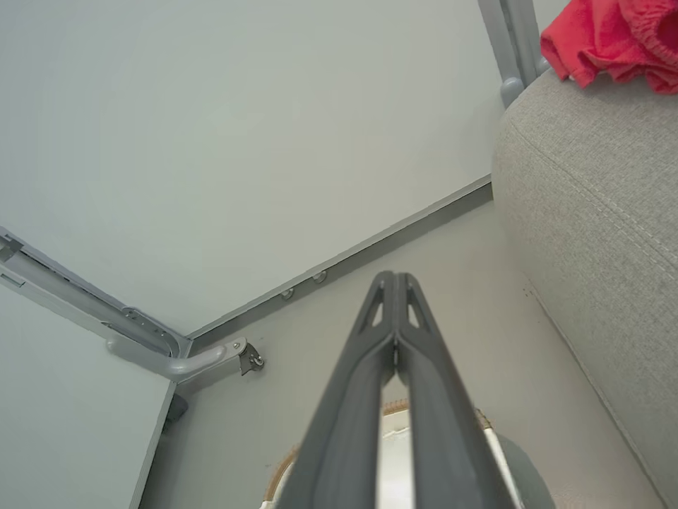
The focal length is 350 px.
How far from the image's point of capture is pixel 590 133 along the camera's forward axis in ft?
0.756

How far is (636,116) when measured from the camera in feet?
0.674

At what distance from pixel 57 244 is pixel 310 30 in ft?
2.116

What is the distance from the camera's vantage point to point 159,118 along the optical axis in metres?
0.600

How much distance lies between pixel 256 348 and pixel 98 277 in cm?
36.8

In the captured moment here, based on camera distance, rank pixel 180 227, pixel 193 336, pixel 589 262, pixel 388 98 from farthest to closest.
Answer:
pixel 193 336 > pixel 180 227 > pixel 388 98 > pixel 589 262

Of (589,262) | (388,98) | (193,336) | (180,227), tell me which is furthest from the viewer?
(193,336)

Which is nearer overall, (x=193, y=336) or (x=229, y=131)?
(x=229, y=131)

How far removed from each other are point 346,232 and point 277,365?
1.072 feet

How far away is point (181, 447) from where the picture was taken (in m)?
0.774

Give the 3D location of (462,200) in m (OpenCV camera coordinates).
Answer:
(0.281, -0.122, 0.750)

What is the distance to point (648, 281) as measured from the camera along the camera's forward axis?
0.167m

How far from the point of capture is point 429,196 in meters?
0.687

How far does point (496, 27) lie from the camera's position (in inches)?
20.15

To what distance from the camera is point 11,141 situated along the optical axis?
61.3 cm

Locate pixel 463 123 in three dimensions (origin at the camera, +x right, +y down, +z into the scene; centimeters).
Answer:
(22.6, -23.8, 59.8)

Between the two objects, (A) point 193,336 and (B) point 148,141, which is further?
(A) point 193,336

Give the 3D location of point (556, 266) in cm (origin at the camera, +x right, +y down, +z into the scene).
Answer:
(17.5, 1.0, 25.6)

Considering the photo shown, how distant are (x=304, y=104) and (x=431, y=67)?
221 mm

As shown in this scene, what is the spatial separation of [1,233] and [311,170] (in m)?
0.613

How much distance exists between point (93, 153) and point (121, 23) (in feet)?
0.730

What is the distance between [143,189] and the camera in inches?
26.58
